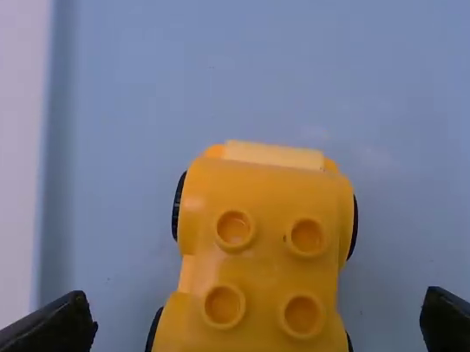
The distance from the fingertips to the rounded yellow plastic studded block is 1.1 inches.
